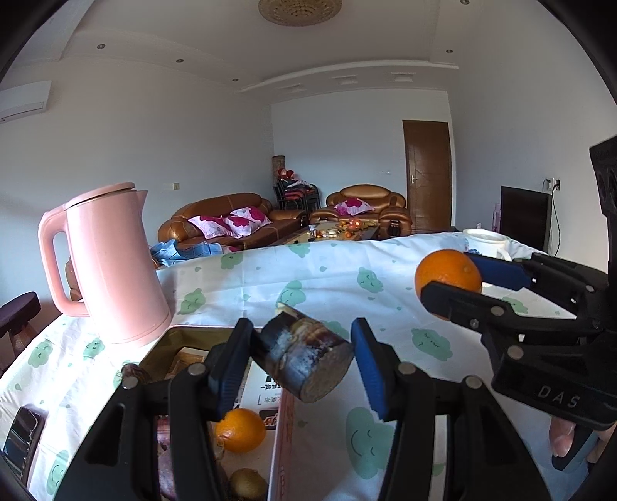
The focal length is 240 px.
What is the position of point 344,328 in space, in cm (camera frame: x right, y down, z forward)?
(5.5, 8.5, 29.9)

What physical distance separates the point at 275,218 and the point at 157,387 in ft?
11.620

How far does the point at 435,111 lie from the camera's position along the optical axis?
310.3cm

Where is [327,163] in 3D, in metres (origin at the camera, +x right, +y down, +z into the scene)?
(0.490, -1.897, 4.157)

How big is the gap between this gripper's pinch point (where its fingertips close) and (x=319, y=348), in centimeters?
3.6

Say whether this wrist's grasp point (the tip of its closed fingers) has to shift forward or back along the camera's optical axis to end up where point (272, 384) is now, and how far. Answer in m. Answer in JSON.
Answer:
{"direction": "forward", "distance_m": 0.081}

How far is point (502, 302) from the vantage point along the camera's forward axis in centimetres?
7.8

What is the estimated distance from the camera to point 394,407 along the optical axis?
0.062 meters

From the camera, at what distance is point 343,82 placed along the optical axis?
3173 millimetres

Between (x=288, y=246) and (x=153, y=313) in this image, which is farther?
(x=288, y=246)

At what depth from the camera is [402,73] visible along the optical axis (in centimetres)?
261.4

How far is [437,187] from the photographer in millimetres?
3605

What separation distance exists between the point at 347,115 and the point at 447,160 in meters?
2.040

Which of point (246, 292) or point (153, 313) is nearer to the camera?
point (153, 313)

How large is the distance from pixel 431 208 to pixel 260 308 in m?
4.311

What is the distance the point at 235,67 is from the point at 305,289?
3.710 m

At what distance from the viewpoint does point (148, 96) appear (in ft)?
5.926

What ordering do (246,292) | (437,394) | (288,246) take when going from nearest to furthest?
(437,394)
(246,292)
(288,246)

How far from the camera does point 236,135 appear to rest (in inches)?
134.05

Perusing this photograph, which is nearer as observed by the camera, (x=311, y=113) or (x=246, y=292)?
(x=246, y=292)

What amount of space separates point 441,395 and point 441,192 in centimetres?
453.0

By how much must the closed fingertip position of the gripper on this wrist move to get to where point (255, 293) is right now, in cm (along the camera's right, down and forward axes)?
(-8.0, 1.5, 26.4)

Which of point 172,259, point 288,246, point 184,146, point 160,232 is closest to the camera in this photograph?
point 288,246

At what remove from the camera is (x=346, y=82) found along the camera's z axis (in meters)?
3.180

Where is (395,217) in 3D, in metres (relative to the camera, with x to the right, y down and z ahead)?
(1.334, -0.656, 3.157)

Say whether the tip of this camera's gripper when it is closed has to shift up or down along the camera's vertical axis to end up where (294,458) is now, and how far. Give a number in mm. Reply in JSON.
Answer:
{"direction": "down", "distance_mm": 115}

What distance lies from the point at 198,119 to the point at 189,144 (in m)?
0.432
